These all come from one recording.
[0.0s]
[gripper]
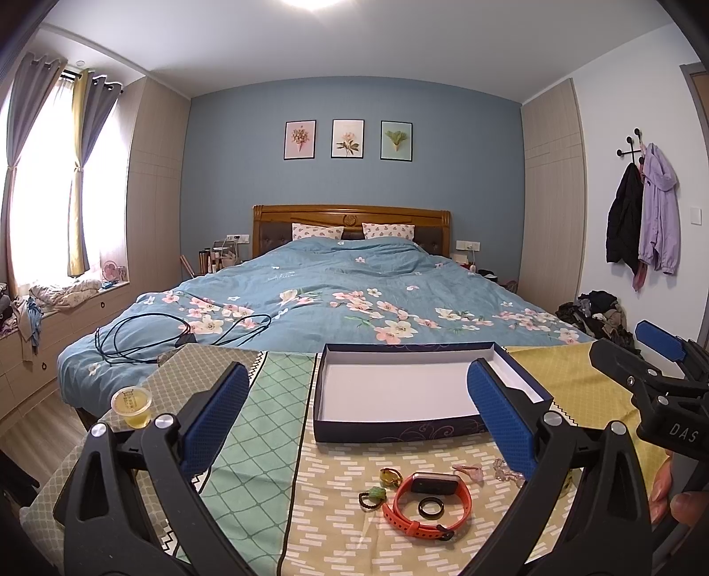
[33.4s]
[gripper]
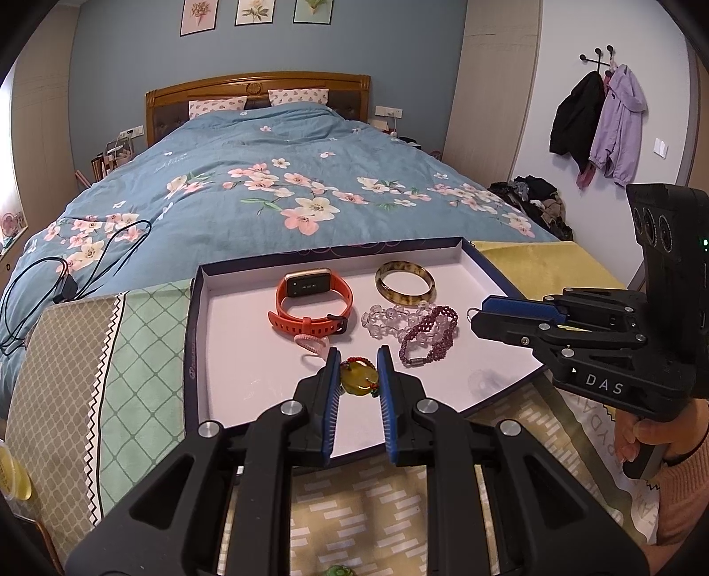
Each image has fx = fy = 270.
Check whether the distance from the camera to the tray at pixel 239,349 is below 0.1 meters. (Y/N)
N

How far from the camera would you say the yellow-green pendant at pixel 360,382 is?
~0.12 meters

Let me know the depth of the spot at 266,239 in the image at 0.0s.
~2.36 meters

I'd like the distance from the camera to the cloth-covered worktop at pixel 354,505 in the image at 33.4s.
~0.12 meters

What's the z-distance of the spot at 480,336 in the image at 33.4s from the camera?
~0.16 meters

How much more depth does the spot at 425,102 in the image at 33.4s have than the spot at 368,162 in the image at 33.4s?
~1.04 meters

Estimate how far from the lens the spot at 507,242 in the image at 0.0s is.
~2.45 meters

